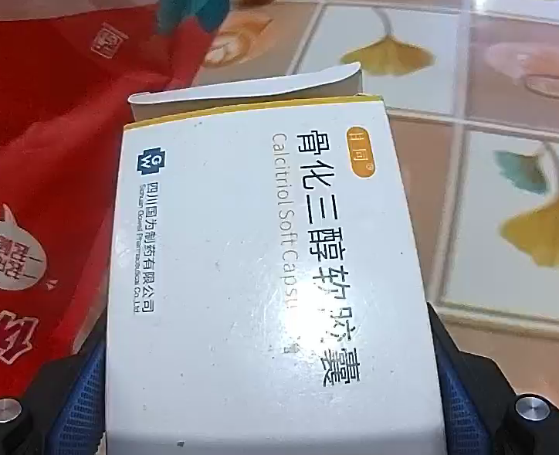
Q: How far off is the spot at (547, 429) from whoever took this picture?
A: Looks like 68 millimeters.
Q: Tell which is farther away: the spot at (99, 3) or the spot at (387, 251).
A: It would be the spot at (99, 3).
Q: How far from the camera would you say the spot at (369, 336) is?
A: Depth: 93 millimeters.
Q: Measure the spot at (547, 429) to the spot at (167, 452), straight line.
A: Straight line: 71 millimeters.
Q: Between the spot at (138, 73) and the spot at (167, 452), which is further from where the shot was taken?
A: The spot at (138, 73) lies farther out.
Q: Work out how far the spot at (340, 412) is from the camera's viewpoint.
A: Roughly 87 millimeters from the viewpoint.
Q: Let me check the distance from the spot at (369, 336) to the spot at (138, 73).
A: roughly 124 millimeters
